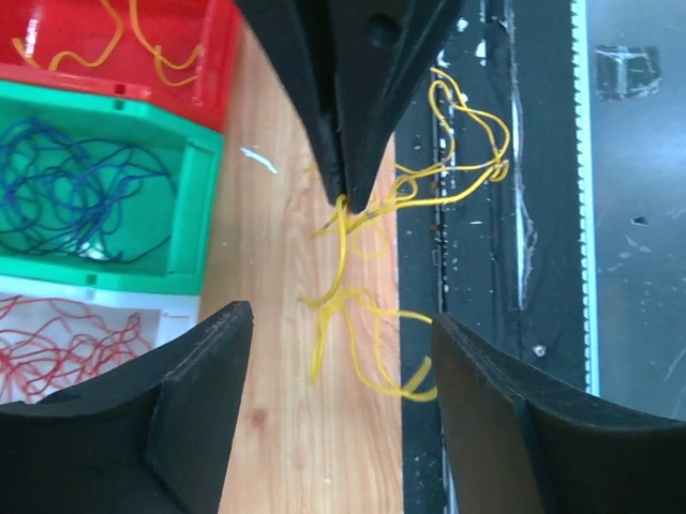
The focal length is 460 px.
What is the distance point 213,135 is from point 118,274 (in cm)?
12.0

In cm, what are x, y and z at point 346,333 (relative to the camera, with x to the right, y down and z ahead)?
(0.3, 6.2, 37.6)

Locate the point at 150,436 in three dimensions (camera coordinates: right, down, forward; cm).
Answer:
(-3.2, 3.0, 7.5)

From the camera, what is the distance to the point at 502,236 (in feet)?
1.27

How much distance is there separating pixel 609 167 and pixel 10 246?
0.49 metres

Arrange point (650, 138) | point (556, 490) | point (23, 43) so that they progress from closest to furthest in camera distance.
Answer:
point (556, 490) → point (23, 43) → point (650, 138)

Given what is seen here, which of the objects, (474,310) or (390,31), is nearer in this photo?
(390,31)

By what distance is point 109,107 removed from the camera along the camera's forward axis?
292 mm

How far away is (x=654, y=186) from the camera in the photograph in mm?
391

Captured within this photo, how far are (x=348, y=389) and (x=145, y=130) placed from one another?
0.25 m

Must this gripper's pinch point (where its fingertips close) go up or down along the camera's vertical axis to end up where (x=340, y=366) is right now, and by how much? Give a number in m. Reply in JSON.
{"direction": "down", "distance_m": 0.069}

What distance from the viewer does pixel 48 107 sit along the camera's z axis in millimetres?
298

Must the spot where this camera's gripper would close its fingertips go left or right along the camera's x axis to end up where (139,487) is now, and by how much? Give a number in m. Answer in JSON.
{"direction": "left", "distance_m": 0.031}

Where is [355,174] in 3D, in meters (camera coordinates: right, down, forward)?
(0.004, -0.026, 0.147)

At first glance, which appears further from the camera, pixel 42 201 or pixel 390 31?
pixel 42 201

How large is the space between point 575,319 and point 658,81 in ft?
0.71

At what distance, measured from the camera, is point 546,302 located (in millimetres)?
383

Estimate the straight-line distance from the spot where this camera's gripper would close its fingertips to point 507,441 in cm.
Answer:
7.6

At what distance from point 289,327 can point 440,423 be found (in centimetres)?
15.2

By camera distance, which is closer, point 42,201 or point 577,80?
point 42,201

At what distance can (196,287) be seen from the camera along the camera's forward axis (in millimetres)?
336

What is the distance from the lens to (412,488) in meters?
0.38

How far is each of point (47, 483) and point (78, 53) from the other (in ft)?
1.33

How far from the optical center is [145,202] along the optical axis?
366 millimetres

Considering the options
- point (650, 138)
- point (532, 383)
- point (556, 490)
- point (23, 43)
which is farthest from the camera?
point (650, 138)

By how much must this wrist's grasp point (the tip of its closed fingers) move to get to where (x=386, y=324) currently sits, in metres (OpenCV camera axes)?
(0.036, 0.036, 0.229)

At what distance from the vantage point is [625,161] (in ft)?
1.28
